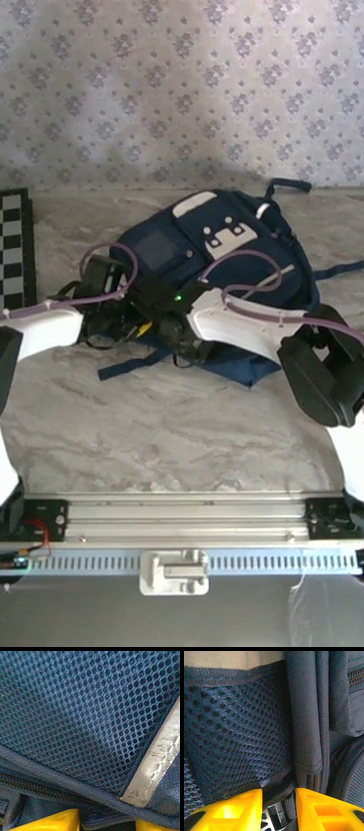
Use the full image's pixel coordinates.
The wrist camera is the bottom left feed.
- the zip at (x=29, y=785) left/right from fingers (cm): left: 4.1
